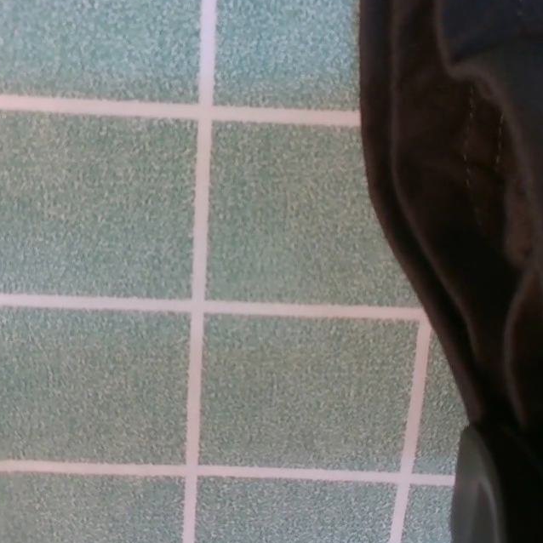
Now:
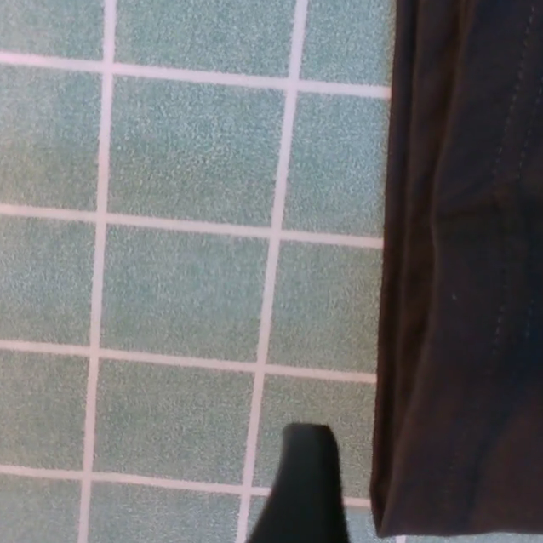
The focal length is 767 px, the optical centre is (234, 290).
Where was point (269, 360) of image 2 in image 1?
[209, 294]
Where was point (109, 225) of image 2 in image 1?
out of view
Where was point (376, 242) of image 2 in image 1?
[349, 118]
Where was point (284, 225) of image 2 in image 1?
[217, 99]
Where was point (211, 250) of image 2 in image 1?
[115, 141]
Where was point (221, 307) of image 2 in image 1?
[136, 224]
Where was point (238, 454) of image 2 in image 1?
[177, 424]
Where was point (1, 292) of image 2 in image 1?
out of view
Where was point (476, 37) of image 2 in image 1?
out of view
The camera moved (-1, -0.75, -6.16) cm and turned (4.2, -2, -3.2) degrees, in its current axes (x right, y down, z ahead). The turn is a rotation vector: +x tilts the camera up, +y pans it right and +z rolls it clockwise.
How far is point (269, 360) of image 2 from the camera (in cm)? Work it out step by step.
Same point in image 1: (209, 294)
Lens distortion: small
With the camera's turn undone = (209, 294) rotated by (-4.2, 2, 3.2) degrees = (234, 350)
Shift in x = 234 - 269 = -35 px
Pixels from centre = 234 - 234 = 0 px
Depth = (focal length * move right - pixels from centre * move ahead) / shift = (767 * (-1) - 0 * (-6.16)) / (-35) = (-767 - 0) / (-35) = -767 / (-35) = 21.9 cm
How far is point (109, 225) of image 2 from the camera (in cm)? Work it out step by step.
Same point in image 1: out of view, so can't triangulate
Depth: about 20.8 cm
